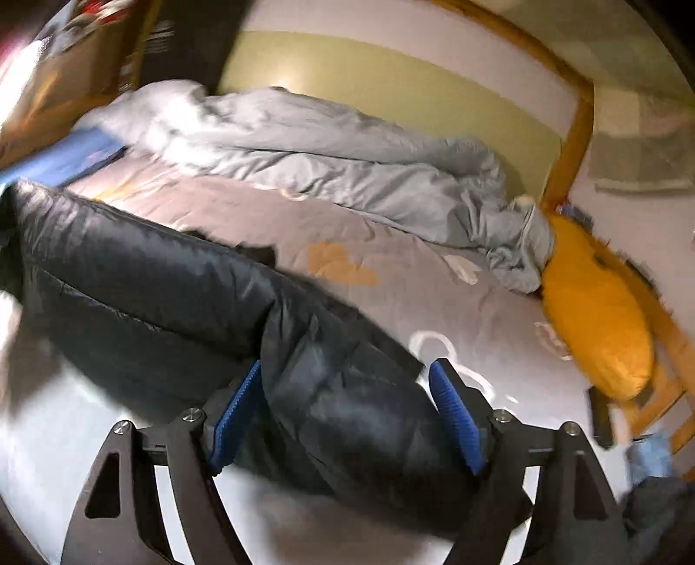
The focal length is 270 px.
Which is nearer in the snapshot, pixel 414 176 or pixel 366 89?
pixel 414 176

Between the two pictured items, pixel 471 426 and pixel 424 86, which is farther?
pixel 424 86

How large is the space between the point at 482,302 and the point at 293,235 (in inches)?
15.76

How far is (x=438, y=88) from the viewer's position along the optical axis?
2.447 feet

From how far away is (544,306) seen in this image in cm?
58.2

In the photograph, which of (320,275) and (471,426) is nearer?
(471,426)

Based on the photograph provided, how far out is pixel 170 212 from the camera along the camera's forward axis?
460 mm

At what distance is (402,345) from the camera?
34.0cm

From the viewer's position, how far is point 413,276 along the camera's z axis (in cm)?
50.0

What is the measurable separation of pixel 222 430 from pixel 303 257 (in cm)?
39.7

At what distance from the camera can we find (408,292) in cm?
44.9

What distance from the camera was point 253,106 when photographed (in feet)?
1.92

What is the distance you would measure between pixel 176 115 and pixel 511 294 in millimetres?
1065

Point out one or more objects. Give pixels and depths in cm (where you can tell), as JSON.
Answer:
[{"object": "yellow pillow", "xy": [600, 313]}, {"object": "crumpled pale blue blanket", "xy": [348, 161], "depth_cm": 63.0}]

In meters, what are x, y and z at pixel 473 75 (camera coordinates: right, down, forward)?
(0.486, -0.820, 0.688)

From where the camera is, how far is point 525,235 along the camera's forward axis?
2.051 ft

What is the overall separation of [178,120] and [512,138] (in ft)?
3.95

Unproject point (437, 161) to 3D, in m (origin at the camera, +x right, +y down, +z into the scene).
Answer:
(0.264, -0.375, 0.681)
